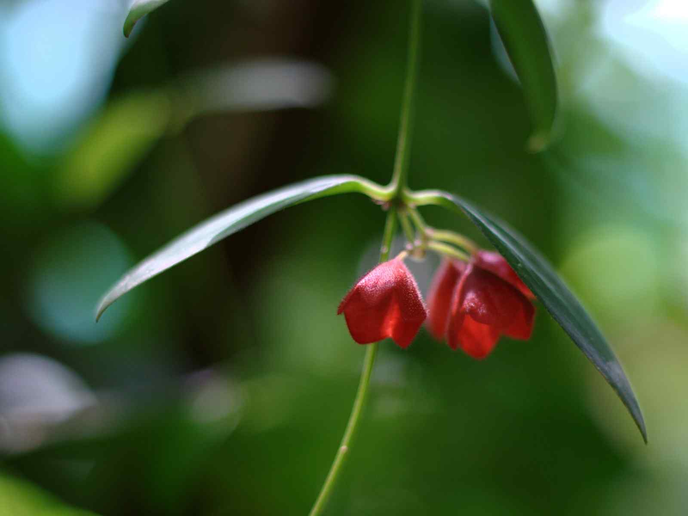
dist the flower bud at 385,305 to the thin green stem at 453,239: 31 millimeters
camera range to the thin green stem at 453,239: 174 millimeters
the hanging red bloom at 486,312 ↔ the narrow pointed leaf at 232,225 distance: 42 millimeters
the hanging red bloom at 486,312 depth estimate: 153 millimeters
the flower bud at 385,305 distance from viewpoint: 149 millimeters
